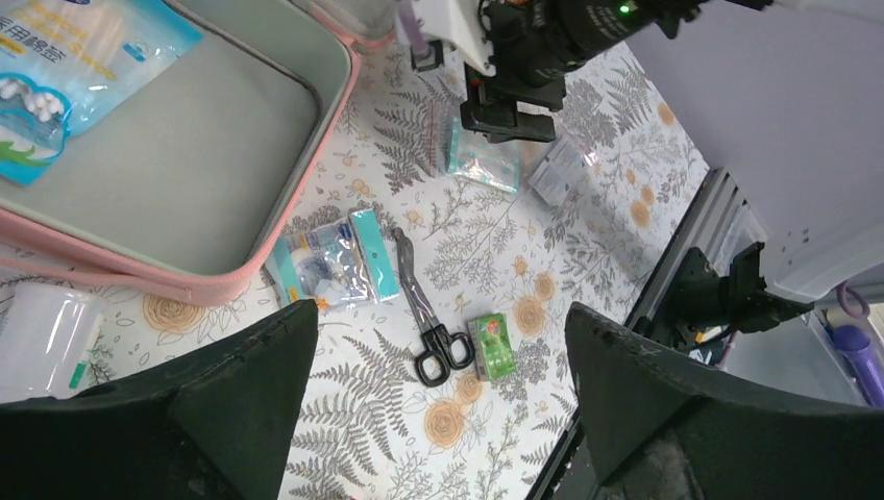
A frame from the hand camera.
If I wanted my jaws lined up with the green packet at (495,359), how far would I slide sideways? I need it in meters. Reply in plain English.
Answer:
Roughly 0.050 meters to the right.
In the approach direction, what's the distance between the fingertips and the green packet at (495,359)? I need it in meters. Reply in plain English.
Answer:
Something like 0.114 meters.
I need the distance between the fingertips and the blue packet at (87,49). I need it in meters. Reply in plain English.
Answer:
The fingertips are 0.332 meters from the blue packet at (87,49).
Say how far the tool tip is from the scissors at (437,339). I need it in meters. Reply in plain English.
Answer:
Around 0.268 meters, I'd say.
